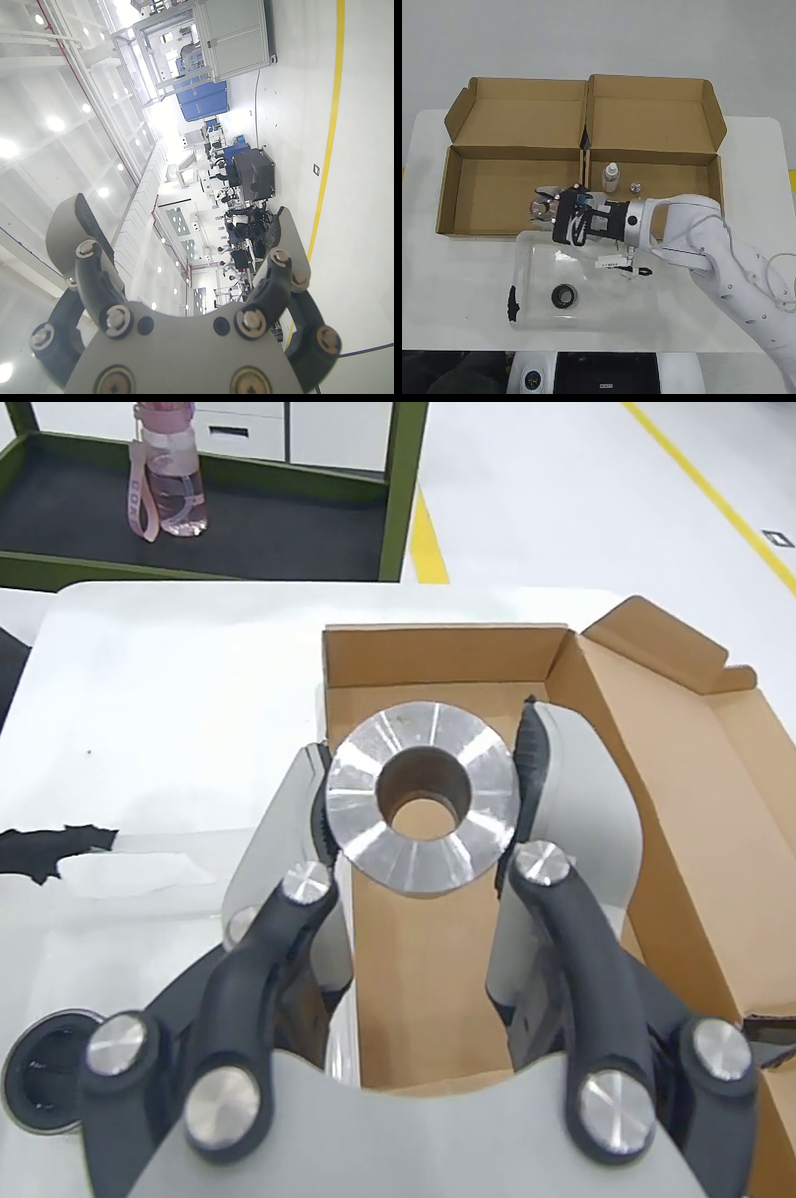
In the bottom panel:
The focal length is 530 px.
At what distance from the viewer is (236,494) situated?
901 millimetres

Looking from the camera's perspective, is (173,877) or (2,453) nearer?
(173,877)

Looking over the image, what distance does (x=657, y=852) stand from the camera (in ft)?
1.13

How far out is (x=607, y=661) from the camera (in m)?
0.43

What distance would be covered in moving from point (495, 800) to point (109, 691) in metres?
0.43

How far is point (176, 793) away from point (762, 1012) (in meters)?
0.41

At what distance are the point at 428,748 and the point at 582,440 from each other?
269.5 cm

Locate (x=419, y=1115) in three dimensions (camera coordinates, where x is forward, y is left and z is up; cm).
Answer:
(6.1, -0.2, -3.5)

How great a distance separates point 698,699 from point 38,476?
1.09m

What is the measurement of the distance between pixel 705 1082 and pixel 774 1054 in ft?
0.91

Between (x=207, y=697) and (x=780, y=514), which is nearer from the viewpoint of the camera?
(x=207, y=697)

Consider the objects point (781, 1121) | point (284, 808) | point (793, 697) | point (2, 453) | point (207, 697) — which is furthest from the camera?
point (793, 697)

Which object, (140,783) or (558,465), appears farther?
(558,465)

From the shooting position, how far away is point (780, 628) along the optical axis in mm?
1569

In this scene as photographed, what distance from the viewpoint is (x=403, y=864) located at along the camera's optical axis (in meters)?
0.11

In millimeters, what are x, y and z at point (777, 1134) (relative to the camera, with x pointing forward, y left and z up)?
(259, -194, -174)

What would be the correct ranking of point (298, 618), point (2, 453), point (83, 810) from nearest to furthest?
point (83, 810), point (298, 618), point (2, 453)

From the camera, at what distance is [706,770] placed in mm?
422

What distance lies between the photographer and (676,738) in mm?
425

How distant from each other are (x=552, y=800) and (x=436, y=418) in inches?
99.54

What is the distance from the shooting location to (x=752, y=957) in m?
0.31

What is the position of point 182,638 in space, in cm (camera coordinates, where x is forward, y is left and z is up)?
(47.9, 19.8, 14.7)

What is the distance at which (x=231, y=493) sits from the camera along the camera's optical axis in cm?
90.0
